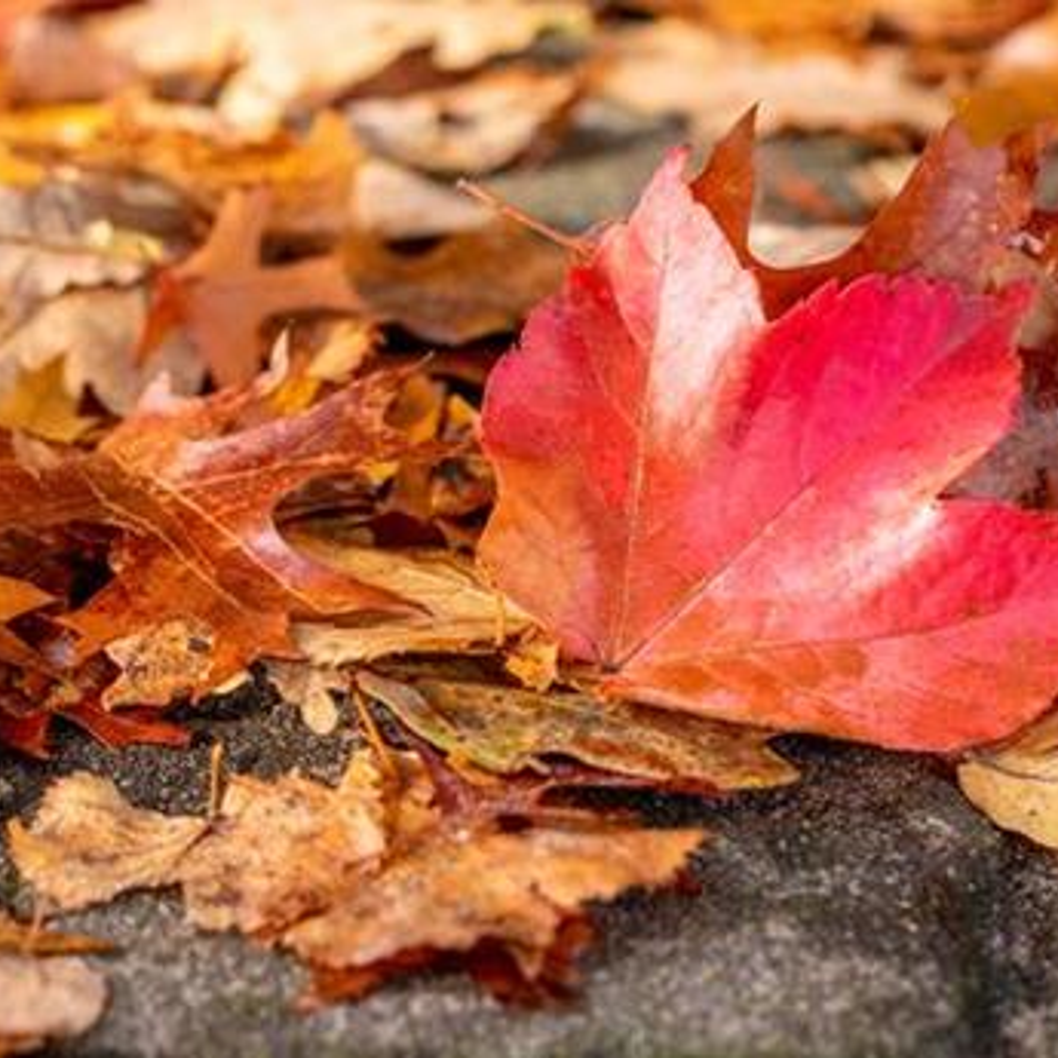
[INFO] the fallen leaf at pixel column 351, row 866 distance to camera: 49.8 cm.
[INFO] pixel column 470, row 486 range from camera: 59.0 cm.
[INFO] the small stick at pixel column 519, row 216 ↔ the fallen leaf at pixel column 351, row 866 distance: 9.6 cm.
